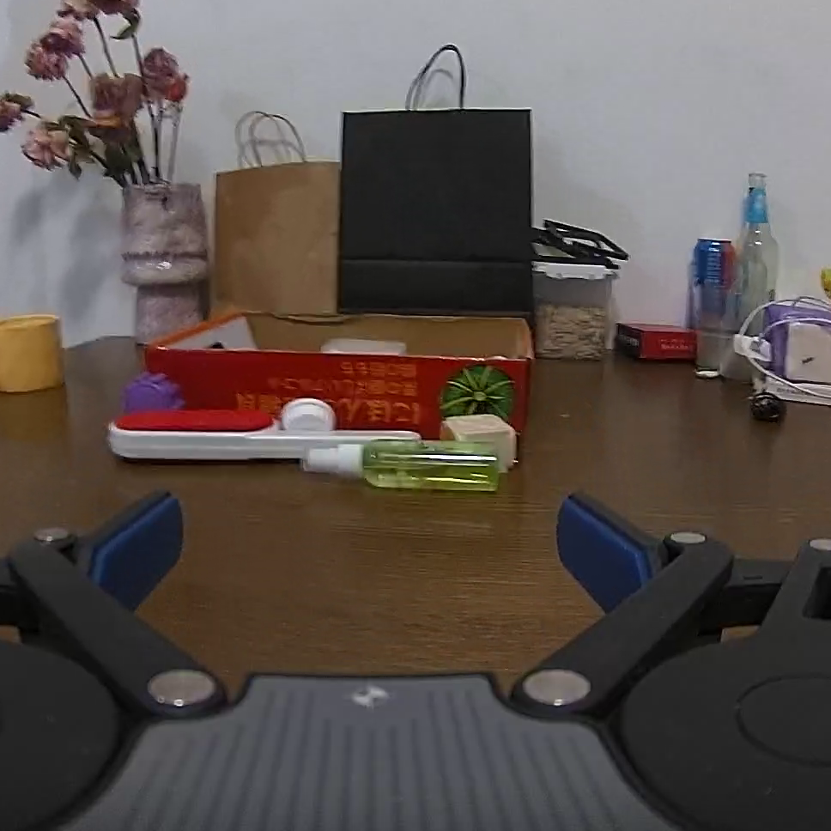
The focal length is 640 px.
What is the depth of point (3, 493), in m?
0.392
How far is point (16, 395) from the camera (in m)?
0.642
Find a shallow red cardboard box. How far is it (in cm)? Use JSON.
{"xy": [336, 386], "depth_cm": 49.4}
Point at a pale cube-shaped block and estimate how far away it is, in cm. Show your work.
Position in the image: (482, 434)
Edge pixels: (452, 416), (517, 453)
Apparent span = √((517 - 452)² + (453 - 416)²) = 75 px
True span ≈ 5.4 cm
Depth = focal length · true span / apparent span = 640 · 5.4 / 75 = 46.1 cm
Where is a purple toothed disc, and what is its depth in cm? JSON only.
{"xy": [152, 395], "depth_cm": 49.9}
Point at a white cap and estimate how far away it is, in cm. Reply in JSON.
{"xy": [336, 461], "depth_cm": 43.7}
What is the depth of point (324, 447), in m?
0.459
